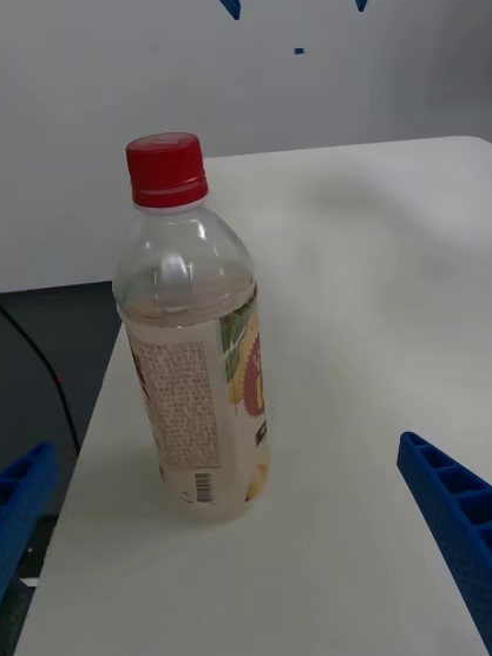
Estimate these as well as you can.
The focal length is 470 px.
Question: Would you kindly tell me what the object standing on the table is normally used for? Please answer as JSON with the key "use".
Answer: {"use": "holding a drink"}

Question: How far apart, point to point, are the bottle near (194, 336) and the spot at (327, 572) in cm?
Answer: 14.8 cm

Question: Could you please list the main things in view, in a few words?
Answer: Bottle, white table, wall, black cable, blue gripper fingers

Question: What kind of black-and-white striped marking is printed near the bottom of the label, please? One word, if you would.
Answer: Barcode

